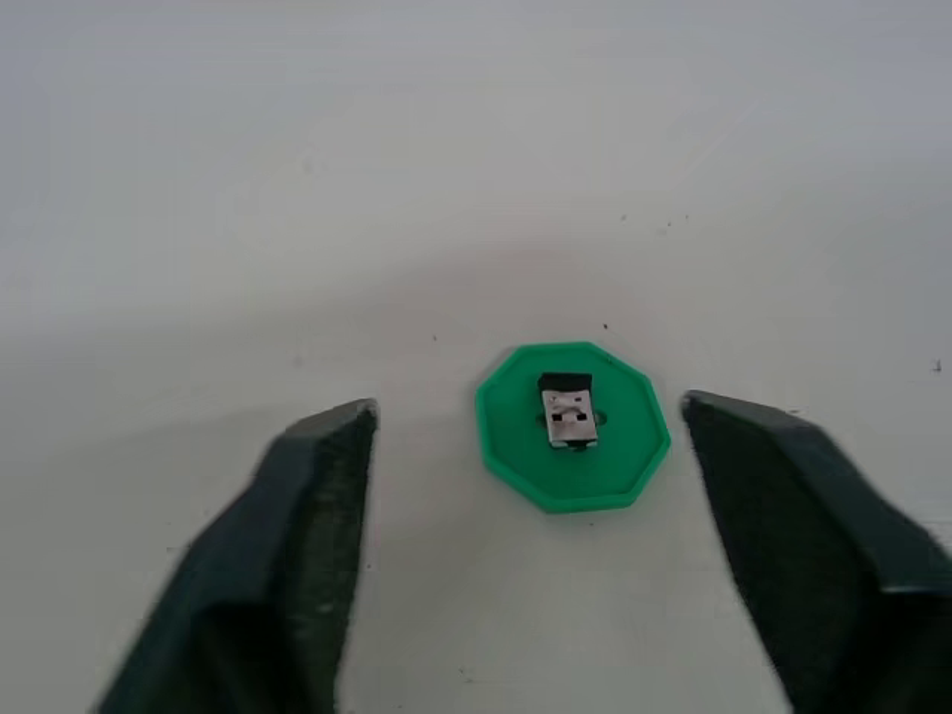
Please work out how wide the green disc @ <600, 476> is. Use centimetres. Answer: About 4.8 centimetres
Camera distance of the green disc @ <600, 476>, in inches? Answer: About 5.6 inches
